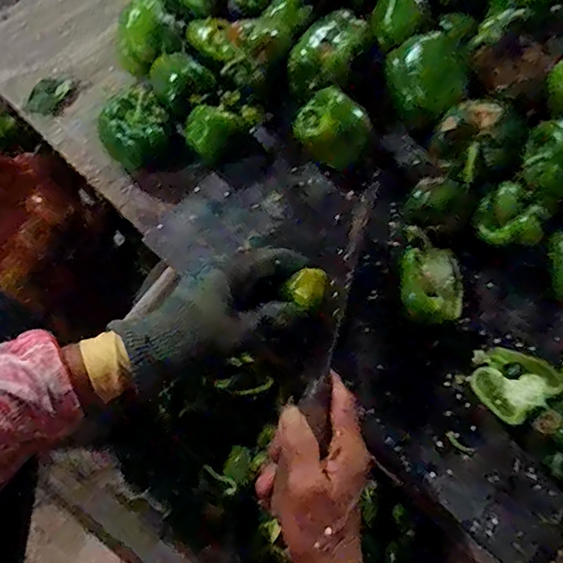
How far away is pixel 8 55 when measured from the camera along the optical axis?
0.577 meters

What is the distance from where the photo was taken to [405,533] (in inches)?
25.04

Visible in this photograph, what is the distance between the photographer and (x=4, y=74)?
0.564 meters

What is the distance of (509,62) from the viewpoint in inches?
16.95

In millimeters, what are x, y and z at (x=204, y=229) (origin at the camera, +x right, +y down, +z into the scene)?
(-78, -52, 481)

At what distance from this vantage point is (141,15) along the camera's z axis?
500 mm

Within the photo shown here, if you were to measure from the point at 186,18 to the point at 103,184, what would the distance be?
208 millimetres

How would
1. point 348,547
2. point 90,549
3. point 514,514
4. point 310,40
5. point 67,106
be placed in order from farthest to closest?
1. point 90,549
2. point 67,106
3. point 310,40
4. point 514,514
5. point 348,547

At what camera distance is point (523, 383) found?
41.4 cm

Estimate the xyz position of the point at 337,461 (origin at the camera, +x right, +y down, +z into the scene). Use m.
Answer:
(0.038, 0.122, 0.324)

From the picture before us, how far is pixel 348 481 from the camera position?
1.059 feet

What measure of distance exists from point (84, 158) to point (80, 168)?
0.53 inches

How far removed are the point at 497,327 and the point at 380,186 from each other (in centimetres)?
18.0

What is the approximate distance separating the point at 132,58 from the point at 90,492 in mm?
479

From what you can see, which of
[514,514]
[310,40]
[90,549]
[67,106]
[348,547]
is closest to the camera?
[348,547]

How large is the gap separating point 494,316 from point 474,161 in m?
0.145

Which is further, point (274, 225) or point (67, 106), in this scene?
point (67, 106)

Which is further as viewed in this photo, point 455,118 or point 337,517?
point 455,118

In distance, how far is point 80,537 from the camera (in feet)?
2.369

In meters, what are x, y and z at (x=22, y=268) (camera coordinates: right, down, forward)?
(-0.359, -0.018, 0.663)

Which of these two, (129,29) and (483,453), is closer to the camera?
(483,453)

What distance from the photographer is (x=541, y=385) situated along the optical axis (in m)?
0.410

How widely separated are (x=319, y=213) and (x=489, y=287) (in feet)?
0.592
